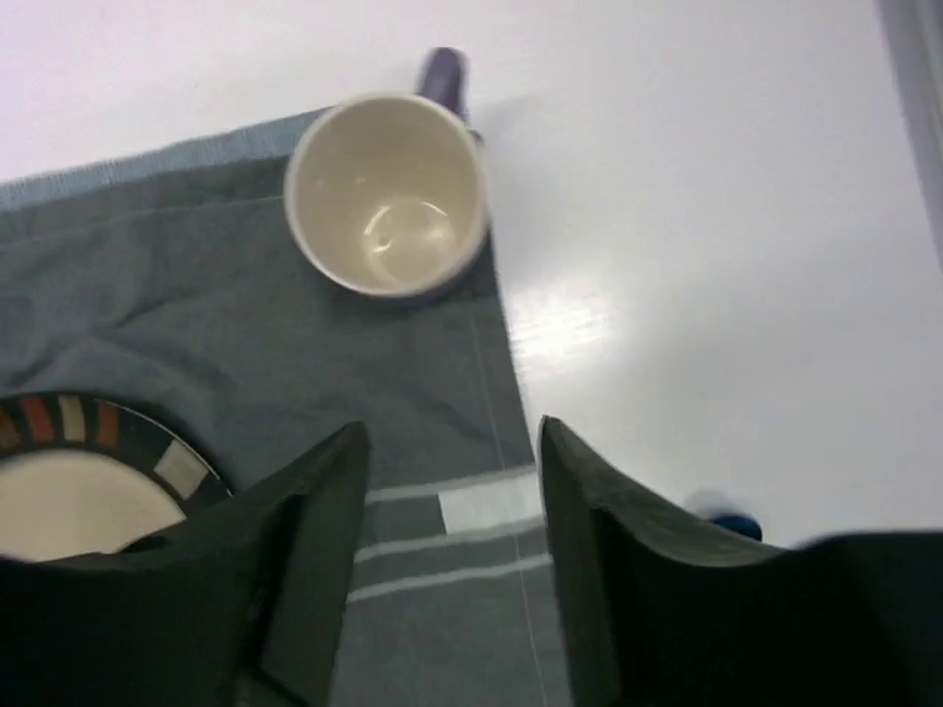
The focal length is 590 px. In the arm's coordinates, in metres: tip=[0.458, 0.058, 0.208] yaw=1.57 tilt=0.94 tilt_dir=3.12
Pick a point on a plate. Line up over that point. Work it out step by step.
Plate: at (96, 475)
Going straight down, the gripper lands at: (459, 413)
Error right in the image ≈ -0.196 m
Error up in the image ≈ -0.030 m
Image right, in the arm's axes = (cos(yaw), sin(yaw)) = (cos(1.57), sin(1.57)) = (0.001, 1.000)
Image up, in the arm's axes = (-sin(yaw), cos(yaw)) = (-1.000, 0.001)
Move = error right · image right + error up · image up = -0.196 · (0.001, 1.000) + (-0.030) · (-1.000, 0.001) = (0.030, -0.196) m
New position = tip + move = (0.458, 0.058) + (0.030, -0.196) = (0.488, -0.138) m
Length of the move = √(0.030² + (-0.196)²) = 0.198 m
Lined up already (within 0.02 m)? 0.198 ≥ 0.02, so no
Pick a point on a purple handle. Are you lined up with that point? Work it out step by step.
Purple handle: at (444, 59)
Going straight down, the gripper lands at: (459, 413)
Error right in the image ≈ -0.005 m
Error up in the image ≈ 0.183 m
Image right, in the arm's axes = (cos(yaw), sin(yaw)) = (cos(1.57), sin(1.57)) = (0.001, 1.000)
Image up, in the arm's axes = (-sin(yaw), cos(yaw)) = (-1.000, 0.001)
Move = error right · image right + error up · image up = -0.005 · (0.001, 1.000) + 0.183 · (-1.000, 0.001) = (-0.183, -0.005) m
New position = tip + move = (0.458, 0.058) + (-0.183, -0.005) = (0.275, 0.053) m
Length of the move = √((-0.183)² + (-0.005)²) = 0.183 m
Lined up (within 0.02 m)? 0.183 ≥ 0.02, so no
